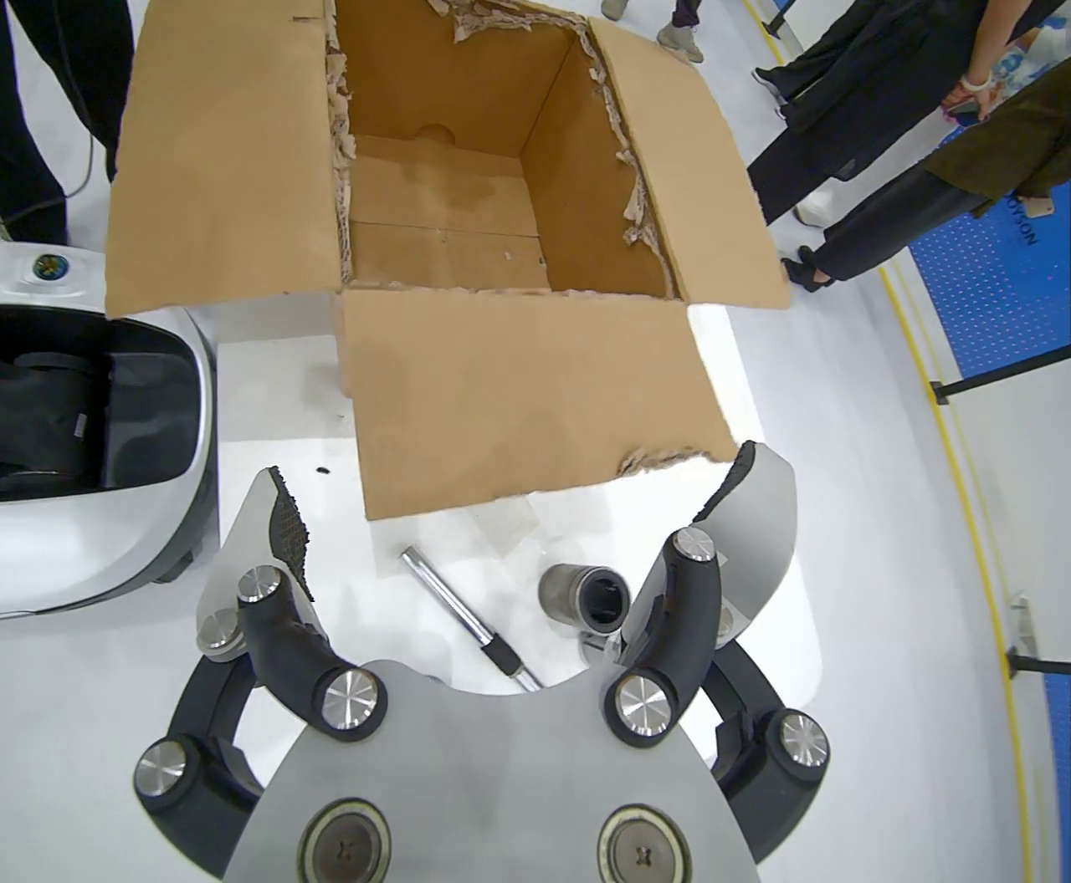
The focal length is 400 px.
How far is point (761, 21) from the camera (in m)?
2.556
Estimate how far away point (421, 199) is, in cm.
42.3
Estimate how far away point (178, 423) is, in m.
0.669
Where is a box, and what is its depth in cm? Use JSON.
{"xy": [519, 191], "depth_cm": 47.2}
